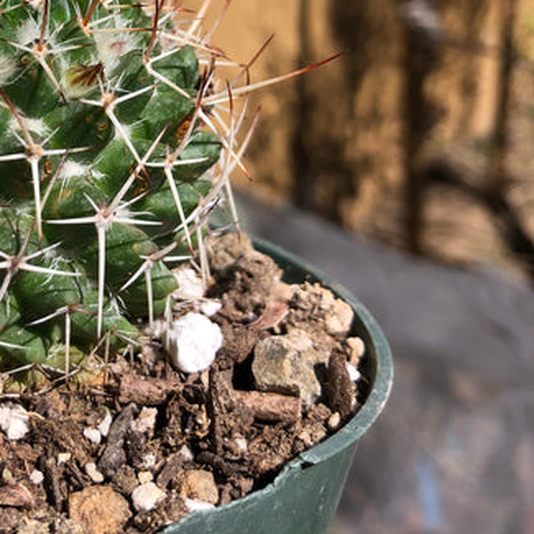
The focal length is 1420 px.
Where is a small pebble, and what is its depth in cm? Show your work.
Pixel: (285, 370)
Endpoints: (257, 345), (317, 398)
Size in pixels = sqrt((317 - 257)**2 + (398 - 345)**2) = 80 px
Physical size ~ 1.1 cm
Depth = focal length * physical size / size in pixels = 1420 * 1.1 / 80 = 19.5 cm
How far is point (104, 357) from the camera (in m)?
0.200
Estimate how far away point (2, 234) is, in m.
0.182
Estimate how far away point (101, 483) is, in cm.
18.7
